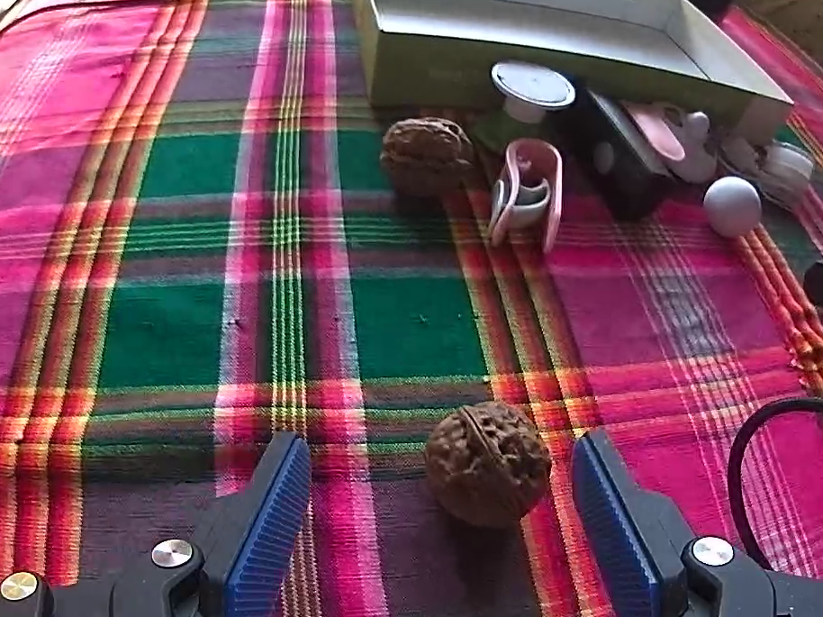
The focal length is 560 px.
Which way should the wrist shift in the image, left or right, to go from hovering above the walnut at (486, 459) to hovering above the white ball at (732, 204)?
right
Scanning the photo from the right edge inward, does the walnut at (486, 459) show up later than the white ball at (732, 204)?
yes
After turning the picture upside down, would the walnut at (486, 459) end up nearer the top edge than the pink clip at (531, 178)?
yes
